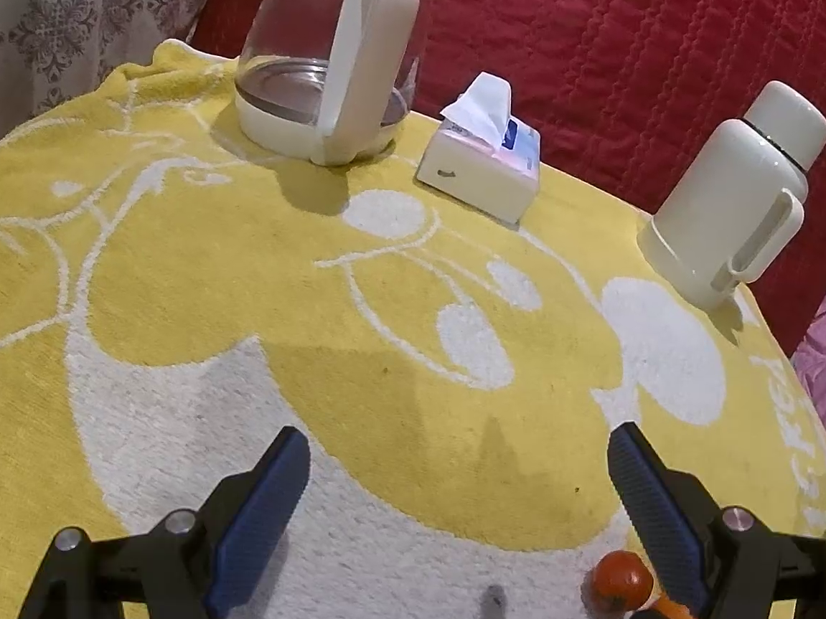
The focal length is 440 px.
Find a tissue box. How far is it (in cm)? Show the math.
Pixel: (492, 178)
Edge pixels: (434, 133), (539, 184)
Span in the image = sqrt((539 - 434)^2 + (184 - 133)^2) = 117 px
Actual span: about 9.2 cm
Distance from the camera = focal length * actual span / span in the image = 440 * 9.2 / 117 = 34.6 cm
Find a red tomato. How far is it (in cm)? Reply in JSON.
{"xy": [620, 579], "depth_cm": 14.9}
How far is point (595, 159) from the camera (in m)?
0.847
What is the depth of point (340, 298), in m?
0.226
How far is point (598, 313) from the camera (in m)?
0.315
